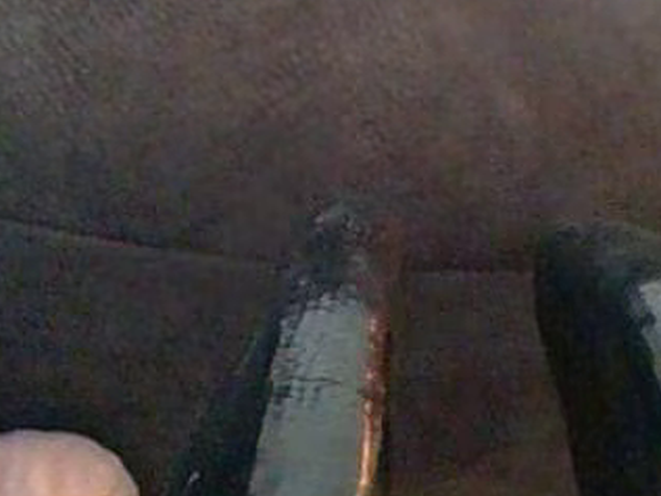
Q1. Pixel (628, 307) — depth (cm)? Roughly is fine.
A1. ~7 cm.

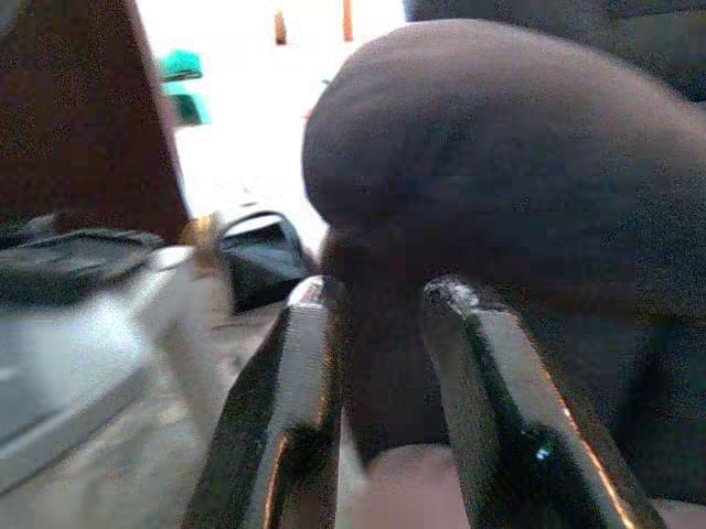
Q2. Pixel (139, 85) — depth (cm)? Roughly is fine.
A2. ~90 cm.

